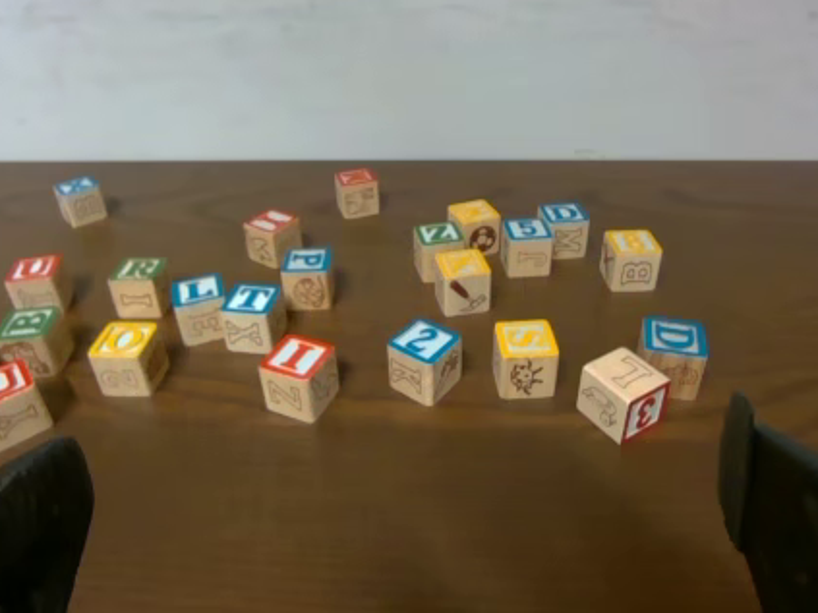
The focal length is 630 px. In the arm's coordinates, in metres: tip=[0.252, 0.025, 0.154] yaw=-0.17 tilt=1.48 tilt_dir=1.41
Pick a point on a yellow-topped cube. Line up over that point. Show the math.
Yellow-topped cube: at (525, 360)
Going straight down, the gripper lands: below the picture
Gap right in the picture ≈ 0.057 m
Gap up in the picture ≈ 0.190 m
Picture right, in the arm's axes = (cos(yaw), sin(yaw)) = (cos(-0.17), sin(-0.17)) = (0.986, -0.169)
Picture up, in the arm's axes = (-sin(yaw), cos(yaw)) = (0.169, 0.986)
Move = gap right * picture right + gap up * picture up = 0.057 * (0.986, -0.169) + 0.190 * (0.169, 0.986) = (0.088, 0.178) m
New position = tip + move = (0.252, 0.025) + (0.088, 0.178) = (0.340, 0.203) m
Length of the move = sqrt(0.088^2 + 0.178^2) = 0.199 m
Lined up before the move (within 0.02 m)? 0.199 >= 0.02, so no
